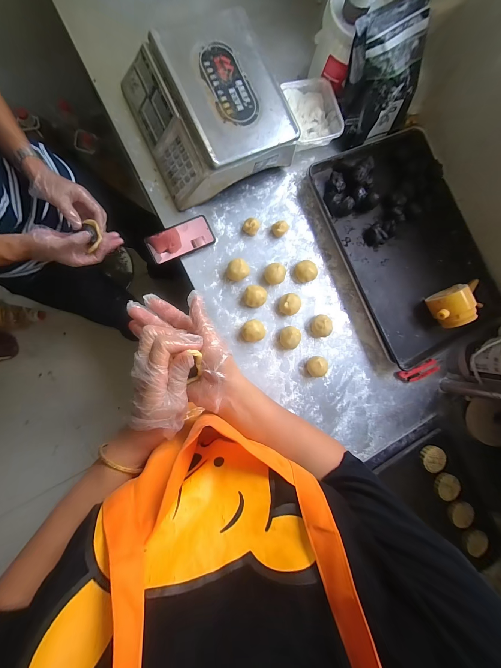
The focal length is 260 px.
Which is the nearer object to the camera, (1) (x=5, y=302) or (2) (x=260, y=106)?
(2) (x=260, y=106)

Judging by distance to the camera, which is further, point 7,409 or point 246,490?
point 7,409

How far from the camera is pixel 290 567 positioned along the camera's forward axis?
20.0cm

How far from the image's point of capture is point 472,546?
71.2 centimetres

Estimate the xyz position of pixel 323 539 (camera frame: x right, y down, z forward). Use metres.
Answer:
(0.057, 0.160, 0.200)

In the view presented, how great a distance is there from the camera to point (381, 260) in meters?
0.715

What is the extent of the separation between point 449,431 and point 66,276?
1190 millimetres

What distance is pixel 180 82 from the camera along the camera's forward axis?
0.546 metres

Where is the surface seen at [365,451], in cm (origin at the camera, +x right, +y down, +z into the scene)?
(32.0, 32.7, 71.1)

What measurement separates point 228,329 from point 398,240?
0.542 metres

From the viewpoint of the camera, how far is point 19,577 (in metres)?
0.266

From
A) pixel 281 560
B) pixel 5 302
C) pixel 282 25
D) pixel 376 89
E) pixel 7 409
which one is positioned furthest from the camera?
pixel 7 409

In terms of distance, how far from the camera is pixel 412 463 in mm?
686

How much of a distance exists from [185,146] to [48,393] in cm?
144.8

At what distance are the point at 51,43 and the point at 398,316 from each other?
1646 mm

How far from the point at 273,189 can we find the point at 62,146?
1221 millimetres

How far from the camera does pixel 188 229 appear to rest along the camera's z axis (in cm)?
64.8

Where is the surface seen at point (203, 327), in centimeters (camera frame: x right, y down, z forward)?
(-5.9, -0.9, 32.1)

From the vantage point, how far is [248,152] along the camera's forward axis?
560mm

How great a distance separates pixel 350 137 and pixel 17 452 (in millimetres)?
2007

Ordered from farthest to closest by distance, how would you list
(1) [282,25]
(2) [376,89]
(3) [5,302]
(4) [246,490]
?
(3) [5,302] > (1) [282,25] > (2) [376,89] > (4) [246,490]

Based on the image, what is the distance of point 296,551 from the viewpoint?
0.209 m
